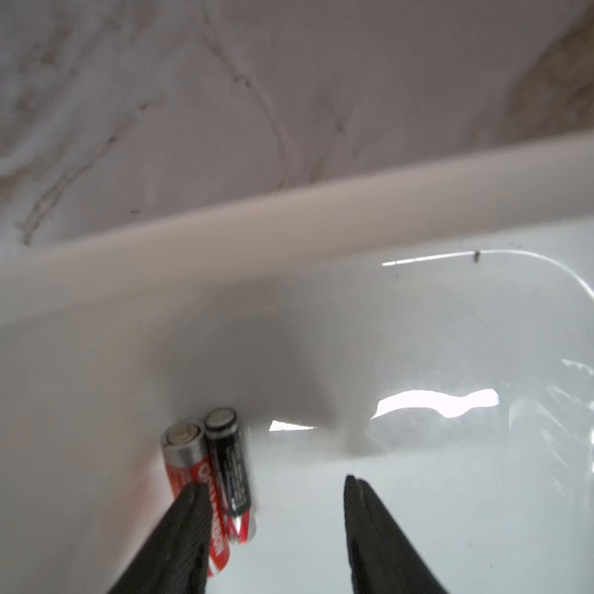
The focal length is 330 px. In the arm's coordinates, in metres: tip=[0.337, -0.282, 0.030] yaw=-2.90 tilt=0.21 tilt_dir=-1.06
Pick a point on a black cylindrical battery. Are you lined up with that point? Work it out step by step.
Black cylindrical battery: at (231, 462)
Going straight down, the gripper lands at: (282, 457)
Gap right in the picture ≈ -0.016 m
Gap up in the picture ≈ 0.003 m
Picture right, in the arm's axes = (cos(yaw), sin(yaw)) = (cos(-2.90), sin(-2.90)) = (-0.971, -0.239)
Picture up, in the arm's axes = (-sin(yaw), cos(yaw)) = (0.239, -0.971)
Move = gap right * picture right + gap up * picture up = -0.016 * (-0.971, -0.239) + 0.003 * (0.239, -0.971) = (0.016, 0.001) m
New position = tip + move = (0.337, -0.282) + (0.016, 0.001) = (0.353, -0.281) m
Distance to move = sqrt(0.016^2 + 0.001^2) = 0.016 m
Lined up (within 0.02 m)? 0.016 < 0.02, so yes
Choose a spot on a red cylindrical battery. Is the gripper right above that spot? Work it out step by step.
Red cylindrical battery: at (186, 458)
Going straight down, the gripper lands at: (282, 457)
Gap right in the picture ≈ -0.028 m
Gap up in the picture ≈ 0.006 m
Picture right, in the arm's axes = (cos(yaw), sin(yaw)) = (cos(-2.90), sin(-2.90)) = (-0.971, -0.239)
Picture up, in the arm's axes = (-sin(yaw), cos(yaw)) = (0.239, -0.971)
Move = gap right * picture right + gap up * picture up = -0.028 * (-0.971, -0.239) + 0.006 * (0.239, -0.971) = (0.029, 0.001) m
New position = tip + move = (0.337, -0.282) + (0.029, 0.001) = (0.366, -0.281) m
Distance to move = sqrt(0.029^2 + 0.001^2) = 0.029 m
Lined up (within 0.02 m)? 0.029 >= 0.02, so no
